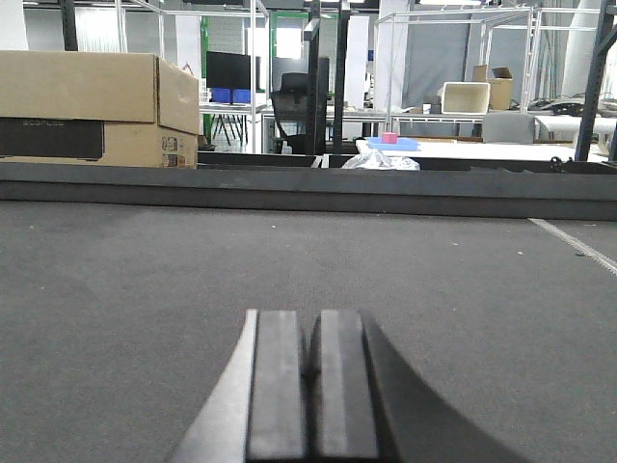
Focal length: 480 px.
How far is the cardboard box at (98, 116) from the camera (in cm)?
91.6
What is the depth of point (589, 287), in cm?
59.3
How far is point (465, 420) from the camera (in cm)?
8.1
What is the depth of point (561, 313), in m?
0.52
